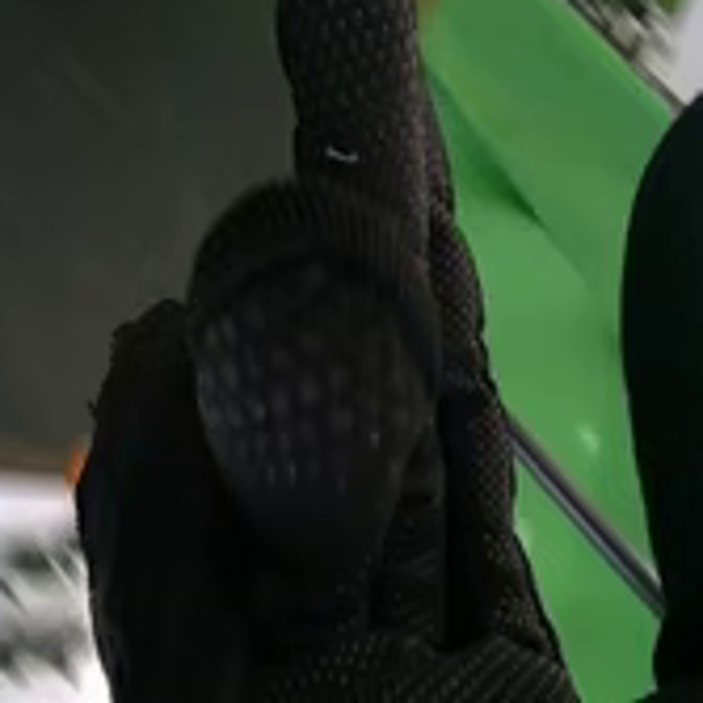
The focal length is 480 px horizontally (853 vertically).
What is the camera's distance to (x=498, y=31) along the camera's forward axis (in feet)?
4.52

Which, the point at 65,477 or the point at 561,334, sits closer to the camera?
the point at 65,477

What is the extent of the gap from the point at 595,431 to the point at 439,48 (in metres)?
0.73

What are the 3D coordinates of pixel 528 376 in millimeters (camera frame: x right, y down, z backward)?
(481, 40, -1308)

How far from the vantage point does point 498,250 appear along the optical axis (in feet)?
4.40

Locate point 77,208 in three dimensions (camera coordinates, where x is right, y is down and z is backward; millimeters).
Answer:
(-103, -30, -175)

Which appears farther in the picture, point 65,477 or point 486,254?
point 486,254

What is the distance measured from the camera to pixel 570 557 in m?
1.25

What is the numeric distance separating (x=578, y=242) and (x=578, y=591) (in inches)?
21.05

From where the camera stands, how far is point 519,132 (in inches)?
53.70

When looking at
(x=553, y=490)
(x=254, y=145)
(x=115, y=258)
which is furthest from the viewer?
(x=553, y=490)

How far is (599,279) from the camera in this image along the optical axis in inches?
52.59

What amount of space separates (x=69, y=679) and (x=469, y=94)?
51.33 inches

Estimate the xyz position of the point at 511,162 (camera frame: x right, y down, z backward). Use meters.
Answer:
(0.451, -0.301, -1.360)

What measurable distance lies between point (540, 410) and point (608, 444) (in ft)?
0.61

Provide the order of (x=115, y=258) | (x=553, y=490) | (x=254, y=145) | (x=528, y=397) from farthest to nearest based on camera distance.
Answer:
(x=528, y=397)
(x=553, y=490)
(x=254, y=145)
(x=115, y=258)

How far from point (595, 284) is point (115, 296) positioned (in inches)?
54.06

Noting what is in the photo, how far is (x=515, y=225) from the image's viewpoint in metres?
1.35

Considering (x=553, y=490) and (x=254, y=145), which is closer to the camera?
(x=254, y=145)

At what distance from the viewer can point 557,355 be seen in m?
1.32

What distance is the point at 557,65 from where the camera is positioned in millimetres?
1372

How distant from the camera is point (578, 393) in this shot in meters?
1.31

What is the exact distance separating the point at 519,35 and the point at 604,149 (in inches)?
11.72
